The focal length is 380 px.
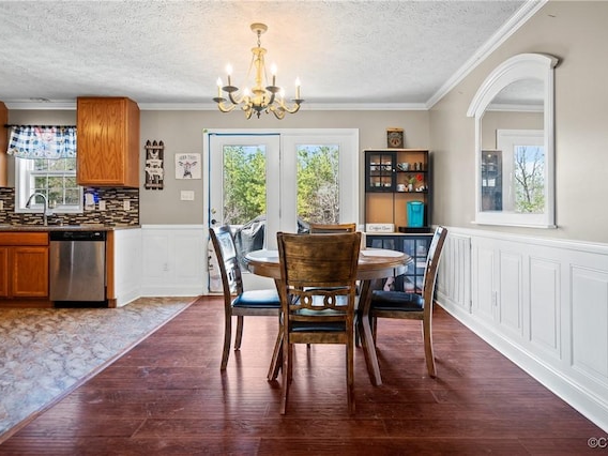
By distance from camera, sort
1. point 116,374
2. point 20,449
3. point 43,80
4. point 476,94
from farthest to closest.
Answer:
point 43,80, point 476,94, point 116,374, point 20,449

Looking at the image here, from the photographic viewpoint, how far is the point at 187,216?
4757 mm

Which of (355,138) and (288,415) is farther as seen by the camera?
(355,138)

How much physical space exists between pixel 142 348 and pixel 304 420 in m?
1.59

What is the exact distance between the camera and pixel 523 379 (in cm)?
231

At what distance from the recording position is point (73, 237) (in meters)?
4.13

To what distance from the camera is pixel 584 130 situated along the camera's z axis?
1.95 metres

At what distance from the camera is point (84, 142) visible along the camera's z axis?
4.42 metres

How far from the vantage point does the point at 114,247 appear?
13.7ft

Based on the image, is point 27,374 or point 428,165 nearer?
point 27,374

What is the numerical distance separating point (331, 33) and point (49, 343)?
326 centimetres

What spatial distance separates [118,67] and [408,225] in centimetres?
346

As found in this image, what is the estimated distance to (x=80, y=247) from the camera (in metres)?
4.13

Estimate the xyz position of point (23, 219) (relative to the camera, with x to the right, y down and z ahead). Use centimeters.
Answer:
(-346, -10, 475)

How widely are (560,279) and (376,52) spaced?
2.23m

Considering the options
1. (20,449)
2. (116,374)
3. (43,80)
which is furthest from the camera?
(43,80)

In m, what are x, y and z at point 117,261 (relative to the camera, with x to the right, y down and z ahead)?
(-2.06, 0.37, 4.22)

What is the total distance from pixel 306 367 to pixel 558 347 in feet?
4.96

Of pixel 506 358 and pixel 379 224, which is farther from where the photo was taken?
pixel 379 224

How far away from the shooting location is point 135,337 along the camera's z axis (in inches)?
125

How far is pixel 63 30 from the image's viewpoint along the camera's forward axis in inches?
114

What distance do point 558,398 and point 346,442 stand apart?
1.29m

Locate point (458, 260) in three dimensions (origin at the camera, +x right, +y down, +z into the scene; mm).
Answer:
(1505, 317, 3646)
